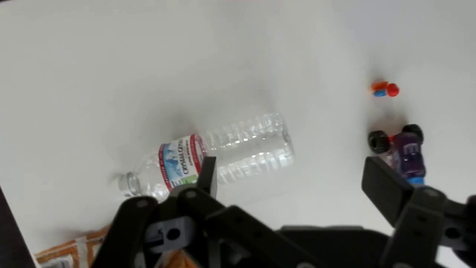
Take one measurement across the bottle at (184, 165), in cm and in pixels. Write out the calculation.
Actual size: about 21.8 cm
Edges: (119, 184), (289, 137)
Size in pixels = sqrt((289 - 119)^2 + (184 - 137)^2) = 176 px
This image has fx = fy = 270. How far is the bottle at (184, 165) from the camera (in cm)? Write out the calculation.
Distance = focal length * actual size / size in pixels = 270 * 21.8 / 176 = 33.4 cm
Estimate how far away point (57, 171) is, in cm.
34.0
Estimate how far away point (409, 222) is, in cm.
9.0
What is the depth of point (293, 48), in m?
0.31
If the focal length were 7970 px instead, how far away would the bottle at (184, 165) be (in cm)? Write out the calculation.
Distance = focal length * actual size / size in pixels = 7970 * 21.8 / 176 = 987.2 cm
